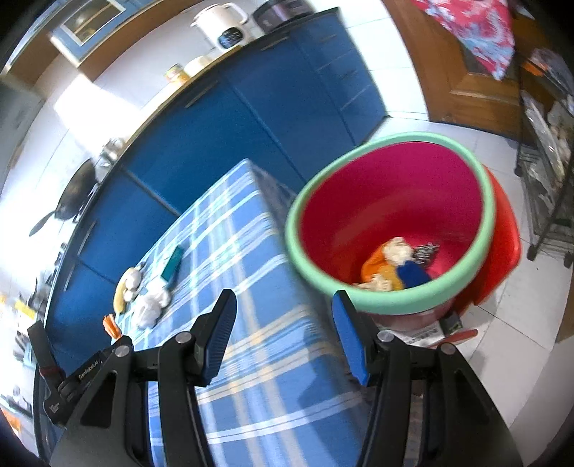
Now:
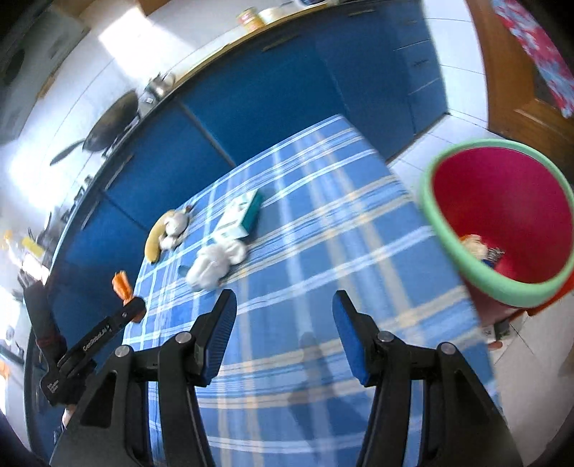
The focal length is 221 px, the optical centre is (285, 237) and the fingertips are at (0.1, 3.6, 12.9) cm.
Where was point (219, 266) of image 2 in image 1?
[152, 309]
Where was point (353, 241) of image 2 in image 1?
[228, 278]
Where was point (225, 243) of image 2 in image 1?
[154, 291]
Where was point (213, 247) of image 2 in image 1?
[146, 296]
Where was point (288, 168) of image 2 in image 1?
[201, 221]
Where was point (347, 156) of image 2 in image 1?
[237, 202]
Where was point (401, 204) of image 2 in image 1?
[263, 240]
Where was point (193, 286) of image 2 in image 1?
[138, 327]
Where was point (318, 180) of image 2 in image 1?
[215, 229]
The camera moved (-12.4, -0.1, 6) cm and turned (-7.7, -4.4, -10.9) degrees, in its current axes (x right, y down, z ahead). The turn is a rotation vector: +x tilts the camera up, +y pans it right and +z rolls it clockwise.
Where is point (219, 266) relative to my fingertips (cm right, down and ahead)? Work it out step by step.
Same point in image 1: (152, 309)
Lens distortion: too large to triangulate
Depth by eye ≈ 26.2 cm
Right of the camera ≈ -8.2 cm
Down from the camera ≈ 3.6 cm
Offset = (right, down, depth) - fingertips = (-8.2, 3.6, 26.2) - (0.1, 3.6, 12.9) = (-8.3, 0.0, 13.3) cm
Would the fingertips close on that exact spot? no
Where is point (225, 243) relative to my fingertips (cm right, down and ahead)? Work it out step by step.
Same point in image 1: (154, 291)
Lens distortion: too large to triangulate
Depth by eye ≈ 27.5 cm
Right of the camera ≈ -7.7 cm
Down from the camera ≈ 0.7 cm
Offset = (right, down, depth) - fingertips = (-7.7, 0.7, 27.5) - (0.1, 3.6, 12.9) = (-7.8, -2.9, 14.6) cm
Would the fingertips close on that exact spot? no
